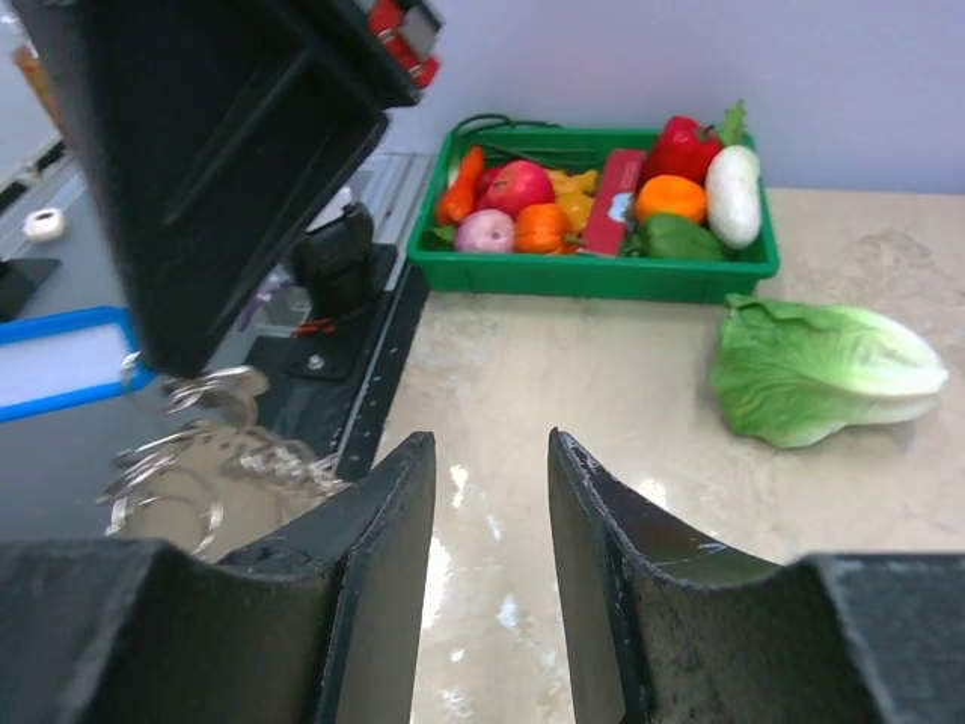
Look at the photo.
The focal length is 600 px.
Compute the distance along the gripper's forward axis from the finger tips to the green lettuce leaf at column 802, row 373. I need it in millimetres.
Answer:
218 mm
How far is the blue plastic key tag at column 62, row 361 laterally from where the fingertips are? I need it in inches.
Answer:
left 3.7 in
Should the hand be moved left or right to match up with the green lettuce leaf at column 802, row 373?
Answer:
right
